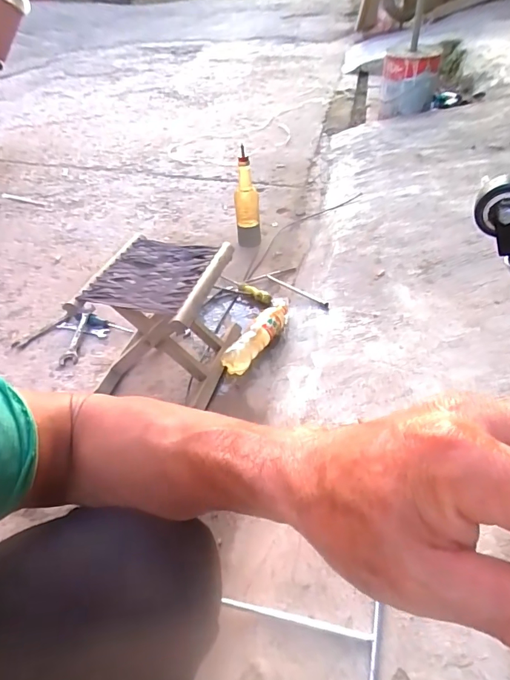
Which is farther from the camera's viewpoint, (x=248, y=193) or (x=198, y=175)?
(x=198, y=175)

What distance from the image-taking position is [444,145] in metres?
1.77

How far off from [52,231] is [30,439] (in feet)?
5.12

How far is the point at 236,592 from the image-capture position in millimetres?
584

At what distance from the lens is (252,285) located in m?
1.23

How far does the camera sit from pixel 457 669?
456mm

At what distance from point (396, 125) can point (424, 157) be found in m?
0.49

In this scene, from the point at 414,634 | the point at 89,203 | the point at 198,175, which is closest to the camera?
the point at 414,634

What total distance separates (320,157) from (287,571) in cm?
179.6

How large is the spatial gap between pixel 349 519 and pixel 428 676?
437 millimetres

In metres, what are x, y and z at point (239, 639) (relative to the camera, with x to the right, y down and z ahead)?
(-0.019, 0.366, 0.526)

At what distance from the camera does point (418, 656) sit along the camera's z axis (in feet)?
1.54

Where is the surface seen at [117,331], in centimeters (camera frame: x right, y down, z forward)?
(-35.4, -2.3, 111.2)

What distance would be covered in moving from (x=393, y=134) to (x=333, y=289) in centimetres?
125.3

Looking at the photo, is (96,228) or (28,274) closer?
(28,274)

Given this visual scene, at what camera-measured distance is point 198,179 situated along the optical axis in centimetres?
199.9

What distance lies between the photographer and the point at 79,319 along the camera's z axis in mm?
1148

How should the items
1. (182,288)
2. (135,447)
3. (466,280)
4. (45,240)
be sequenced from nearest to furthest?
(135,447)
(182,288)
(466,280)
(45,240)

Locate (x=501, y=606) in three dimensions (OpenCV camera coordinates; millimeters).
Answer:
(80, 86, 139)

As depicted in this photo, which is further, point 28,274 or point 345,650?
point 28,274

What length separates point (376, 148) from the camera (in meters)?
1.92

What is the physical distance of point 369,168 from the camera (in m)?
1.75

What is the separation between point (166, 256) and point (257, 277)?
0.41m
